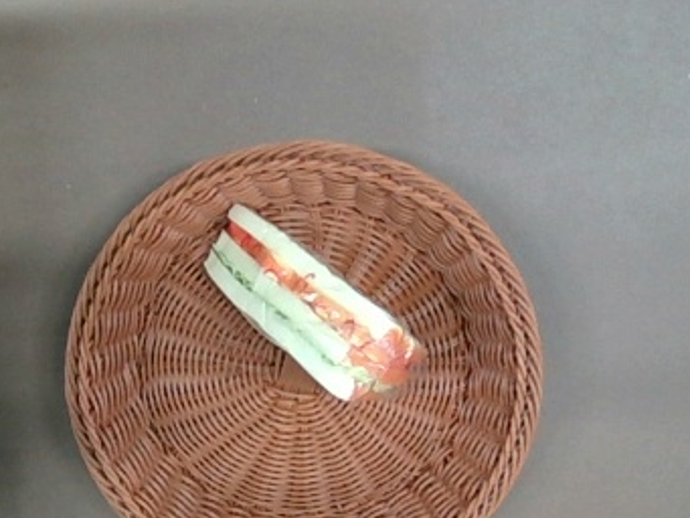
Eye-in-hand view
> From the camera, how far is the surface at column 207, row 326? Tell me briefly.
Looks like 512 millimeters.
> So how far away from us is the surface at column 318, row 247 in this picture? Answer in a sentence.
That's 507 millimeters.
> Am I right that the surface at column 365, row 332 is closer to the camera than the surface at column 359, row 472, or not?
yes
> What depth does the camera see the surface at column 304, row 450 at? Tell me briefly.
About 526 millimeters from the camera.
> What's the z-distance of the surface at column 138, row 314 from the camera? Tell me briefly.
Depth: 505 millimeters.
